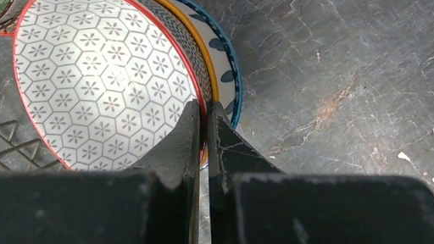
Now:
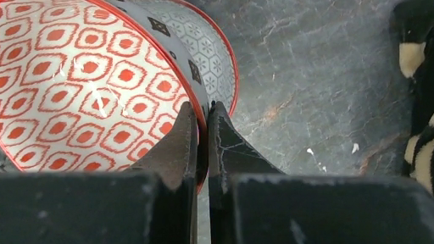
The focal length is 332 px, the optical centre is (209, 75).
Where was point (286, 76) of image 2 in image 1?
[337, 51]
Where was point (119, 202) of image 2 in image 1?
on the gripper
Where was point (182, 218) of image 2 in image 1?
on the gripper
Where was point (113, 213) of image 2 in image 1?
on the gripper
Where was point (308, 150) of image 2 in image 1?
[401, 155]
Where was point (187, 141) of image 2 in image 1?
on the gripper
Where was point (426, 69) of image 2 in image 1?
out of view
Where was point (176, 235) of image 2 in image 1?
on the gripper
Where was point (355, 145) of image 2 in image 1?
out of view
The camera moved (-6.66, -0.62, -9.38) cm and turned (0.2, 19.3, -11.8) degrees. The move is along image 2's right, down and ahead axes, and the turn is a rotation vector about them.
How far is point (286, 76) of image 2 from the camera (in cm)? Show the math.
Same point in image 1: (337, 51)
Lens distortion: small
Corrected for the turn = (337, 51) rotated by (-0.2, -19.3, 11.8) degrees = (222, 68)
Shift in x = 222 - 286 = -64 px
Pixels from centre = 222 - 209 = 13 px
Depth = (focal length * move right - pixels from centre * move ahead) / shift = (332 * (-6.66) - 13 * (-9.38)) / (-64) = (-2211.12 - (-121.94)) / (-64) = -2089.18 / (-64) = 32.6 cm
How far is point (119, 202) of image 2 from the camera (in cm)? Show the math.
Same point in image 1: it moves with the camera, so can't triangulate
Depth by eye: about 3.2 cm
